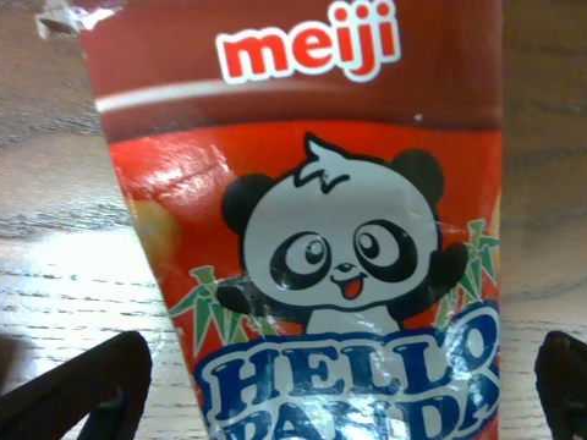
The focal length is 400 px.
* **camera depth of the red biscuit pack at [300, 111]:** 5.2 centimetres
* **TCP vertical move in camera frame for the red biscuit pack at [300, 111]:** up
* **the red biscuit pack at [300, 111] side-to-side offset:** 0.5 centimetres to the left
